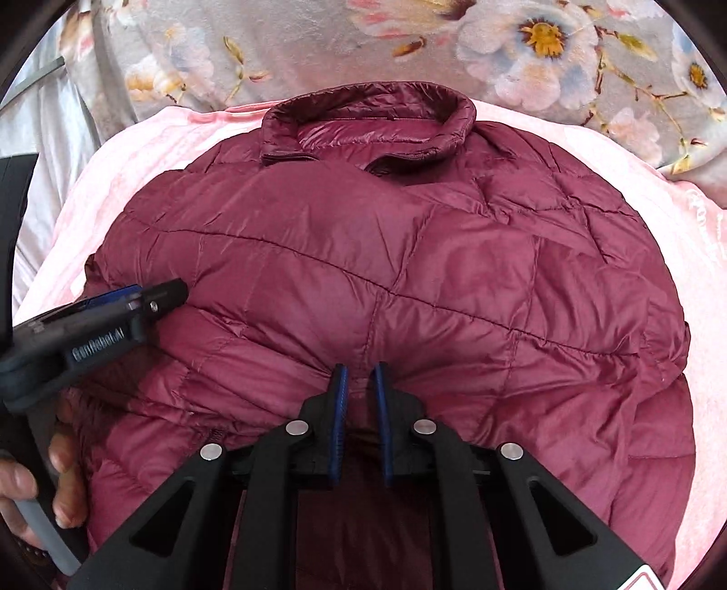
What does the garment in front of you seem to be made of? It seems to be made of a thin, shiny synthetic fabric with padding inside.
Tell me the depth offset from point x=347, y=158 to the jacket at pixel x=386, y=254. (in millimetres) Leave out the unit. -99
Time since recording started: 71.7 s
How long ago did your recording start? 71.7 seconds ago
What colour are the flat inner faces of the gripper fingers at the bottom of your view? Dark blue
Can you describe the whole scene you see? A padded garment with a stand-up collar is spread out on a pale pink cloth, with floral fabric behind it. Your two gripper fingers reach in from the bottom of the view. On the left, a hand is holding another black gripper that is touching the garment.
